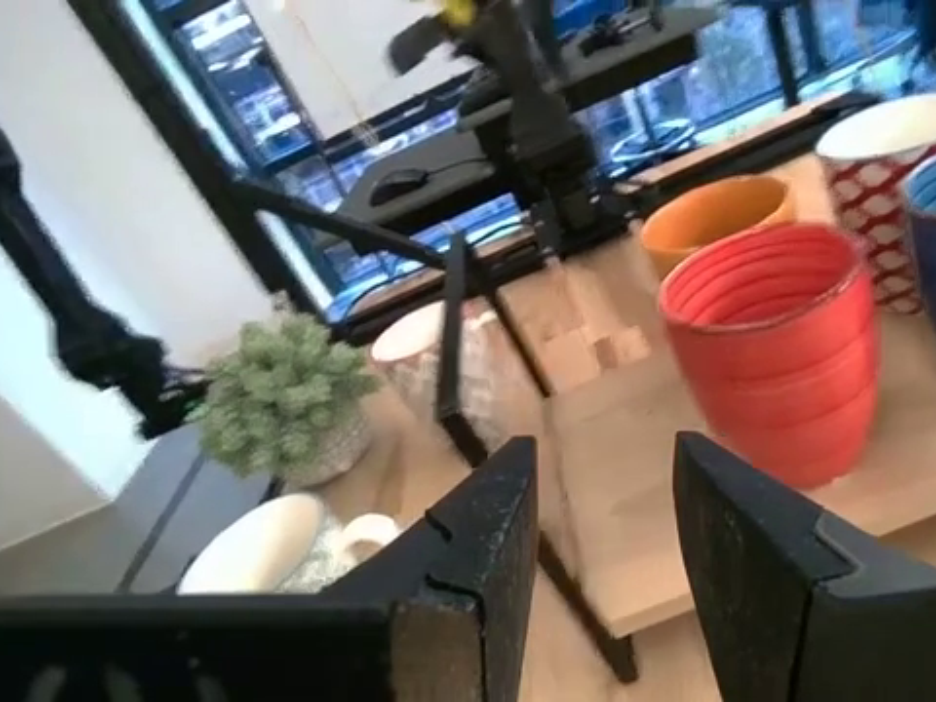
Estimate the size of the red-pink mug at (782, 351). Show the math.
Physical span ≈ 12.4 cm
Edges: (746, 230), (822, 484)
Span in pixels = √((822 - 746)² + (484 - 230)²) = 265 px
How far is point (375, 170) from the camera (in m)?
1.390
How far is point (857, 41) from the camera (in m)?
3.309
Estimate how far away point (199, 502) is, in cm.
252.8
